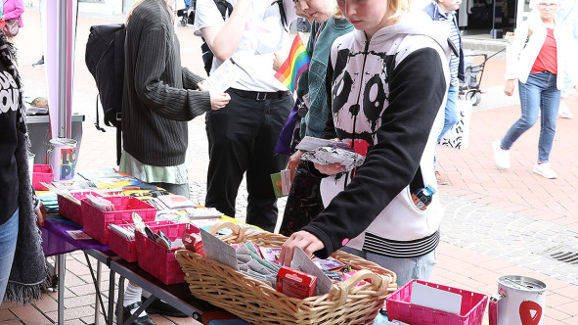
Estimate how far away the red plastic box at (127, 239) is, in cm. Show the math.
Endpoints: (108, 228), (168, 224)
Physical span ~ 21.0 cm
Span in pixels = sqrt((168 - 108)**2 + (228 - 224)**2) = 60 px
Focal length ~ 760 px
Depth = focal length * physical span / span in pixels = 760 * 21.0 / 60 = 266.0 cm
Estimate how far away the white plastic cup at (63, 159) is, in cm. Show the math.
Endpoints: (63, 137), (63, 181)
Physical span ~ 20.4 cm
Span in pixels = 181 - 137 = 44 px
Depth = focal length * physical span / span in pixels = 760 * 20.4 / 44 = 352.4 cm
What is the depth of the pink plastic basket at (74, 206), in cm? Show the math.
Endpoints: (79, 191), (79, 225)
Physical span ~ 14.3 cm
Span in pixels = 225 - 191 = 34 px
Depth = focal length * physical span / span in pixels = 760 * 14.3 / 34 = 319.6 cm
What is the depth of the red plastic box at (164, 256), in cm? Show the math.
Endpoints: (134, 232), (199, 232)
Physical span ~ 21.0 cm
Span in pixels = 199 - 134 = 65 px
Depth = focal length * physical span / span in pixels = 760 * 21.0 / 65 = 245.5 cm
